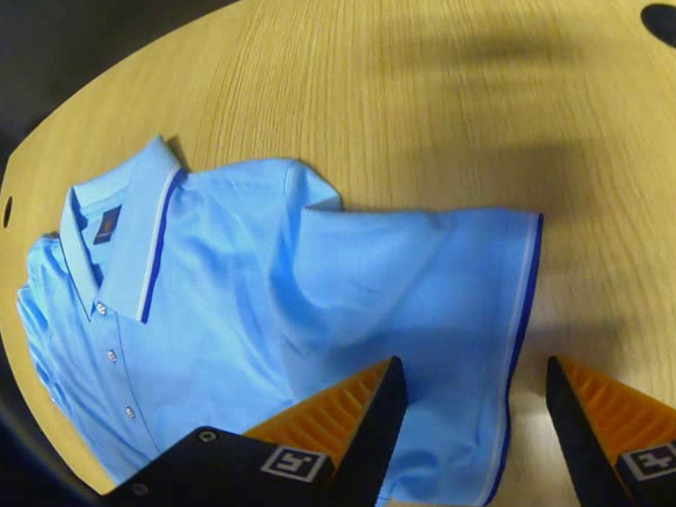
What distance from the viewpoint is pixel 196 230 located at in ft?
0.656

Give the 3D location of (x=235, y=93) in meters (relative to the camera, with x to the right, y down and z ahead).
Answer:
(-0.073, -0.109, 0.214)

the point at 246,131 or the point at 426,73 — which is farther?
the point at 246,131

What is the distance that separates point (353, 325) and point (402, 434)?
57mm

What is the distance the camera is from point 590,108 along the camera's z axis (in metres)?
0.129

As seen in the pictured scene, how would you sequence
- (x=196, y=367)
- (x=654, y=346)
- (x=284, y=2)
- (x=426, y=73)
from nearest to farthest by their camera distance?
(x=654, y=346)
(x=426, y=73)
(x=196, y=367)
(x=284, y=2)

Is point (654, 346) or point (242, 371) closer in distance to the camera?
point (654, 346)

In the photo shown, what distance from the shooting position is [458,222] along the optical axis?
14.5 centimetres

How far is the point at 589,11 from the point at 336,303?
231 mm

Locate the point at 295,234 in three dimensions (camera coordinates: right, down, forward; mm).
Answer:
(-20, -9, 174)

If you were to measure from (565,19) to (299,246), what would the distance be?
0.664 ft

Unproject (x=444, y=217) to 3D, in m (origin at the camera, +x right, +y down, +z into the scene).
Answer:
(0.044, -0.017, 0.148)

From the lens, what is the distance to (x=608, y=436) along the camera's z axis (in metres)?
0.071

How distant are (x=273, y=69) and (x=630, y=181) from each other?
21.4 cm

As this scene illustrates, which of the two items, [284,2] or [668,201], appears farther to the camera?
[284,2]

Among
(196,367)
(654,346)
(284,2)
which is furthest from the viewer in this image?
(284,2)

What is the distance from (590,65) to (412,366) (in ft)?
0.605

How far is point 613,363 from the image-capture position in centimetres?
11.0

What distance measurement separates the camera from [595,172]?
12.5 cm

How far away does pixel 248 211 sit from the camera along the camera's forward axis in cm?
18.5

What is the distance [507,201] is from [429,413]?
105mm

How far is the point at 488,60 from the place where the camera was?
0.154m

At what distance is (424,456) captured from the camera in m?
0.134
